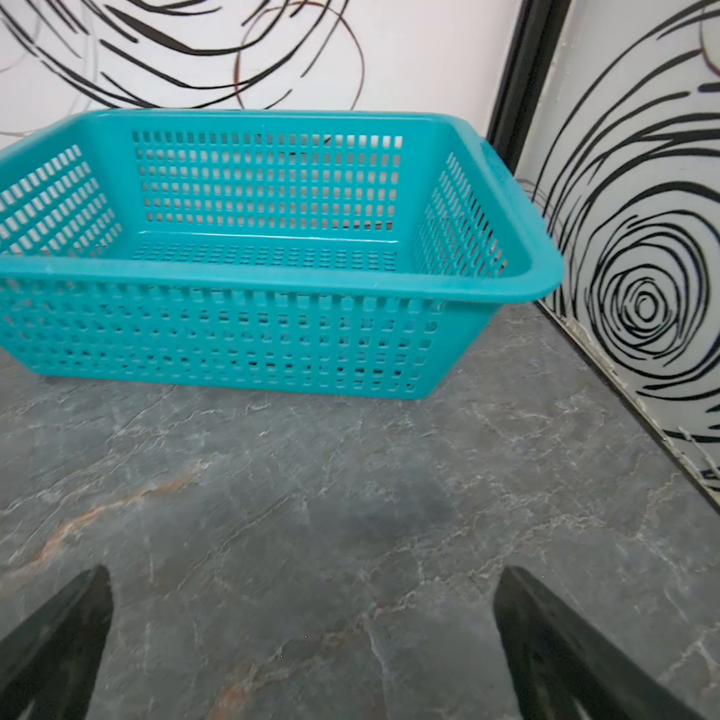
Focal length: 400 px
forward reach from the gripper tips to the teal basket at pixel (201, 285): 11 centimeters
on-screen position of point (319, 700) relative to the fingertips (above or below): below
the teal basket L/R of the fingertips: left
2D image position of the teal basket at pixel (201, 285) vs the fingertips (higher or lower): higher
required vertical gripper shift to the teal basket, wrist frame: up 3 centimeters
